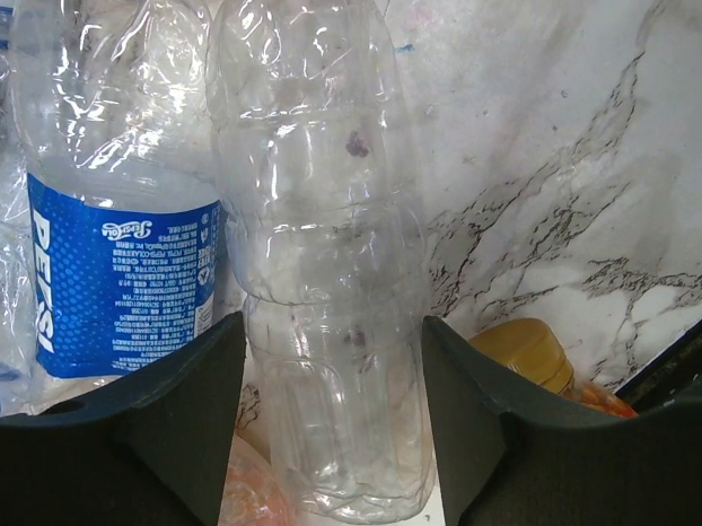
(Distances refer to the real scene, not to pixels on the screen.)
From point x=243, y=426 to point x=262, y=148 it is 0.092m.
Comparing point x=230, y=384 with point x=75, y=196, the nearer to the camera is point x=230, y=384.
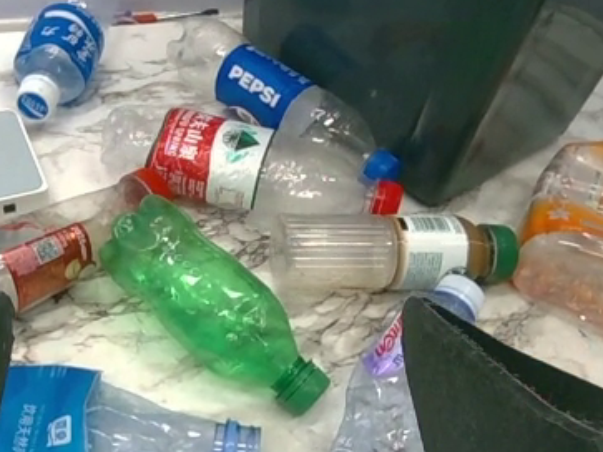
From point x=580, y=165 to point x=211, y=133 it is 0.282m.
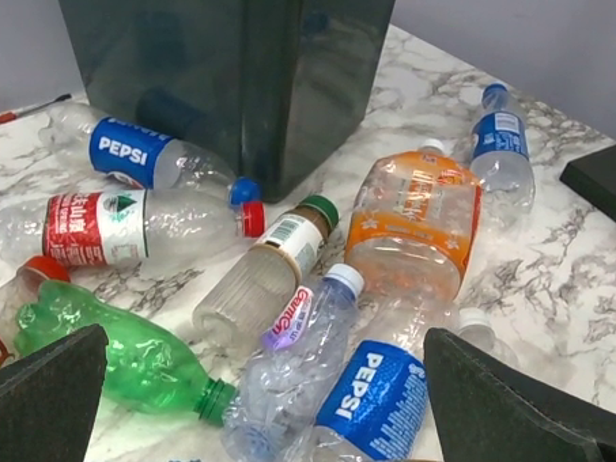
From point x=507, y=124 to point x=215, y=256 it is 0.354m.
